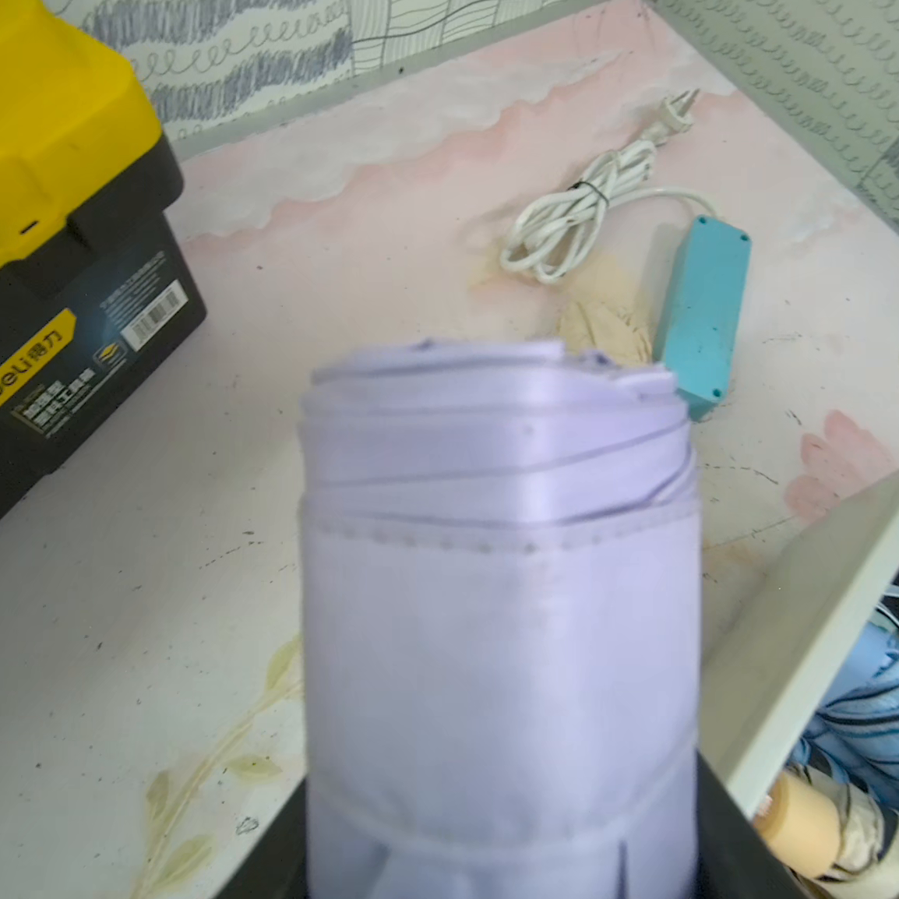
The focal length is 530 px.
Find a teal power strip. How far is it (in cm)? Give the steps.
Location: (706, 293)
Endpoints: (662, 312), (737, 324)
Span in the image = √((737 − 662)² + (324 − 312)²) = 76 px
True span ≈ 5.7 cm
Depth = focal length × true span / span in the image = 530 × 5.7 / 76 = 39.8 cm
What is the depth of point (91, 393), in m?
0.289
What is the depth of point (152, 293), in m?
0.293
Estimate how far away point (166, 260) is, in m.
0.290
